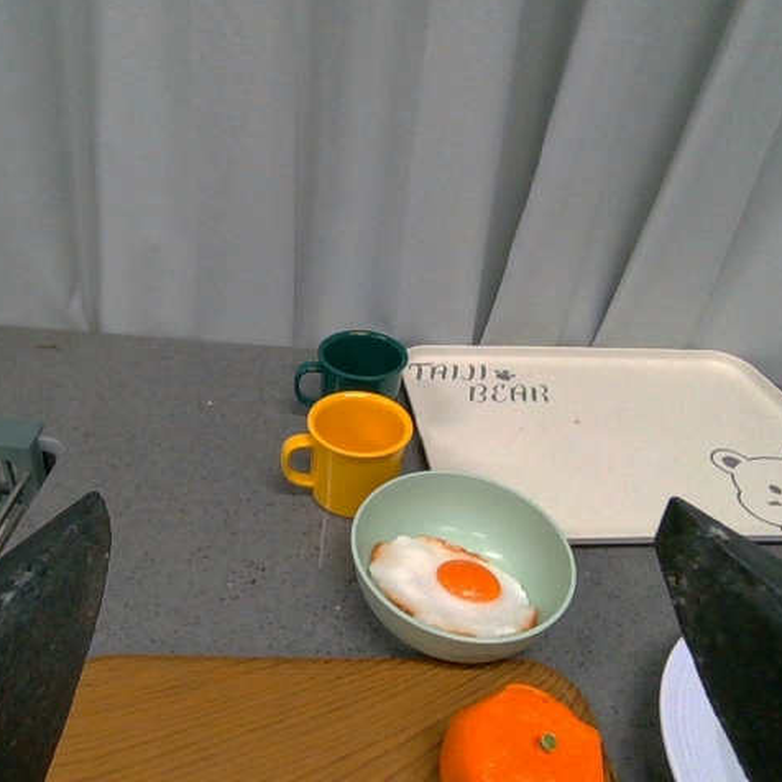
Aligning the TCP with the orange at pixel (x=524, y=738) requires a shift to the right.
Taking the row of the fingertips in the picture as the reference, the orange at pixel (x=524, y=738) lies below it.
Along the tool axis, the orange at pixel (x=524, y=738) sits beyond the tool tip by 9 cm.
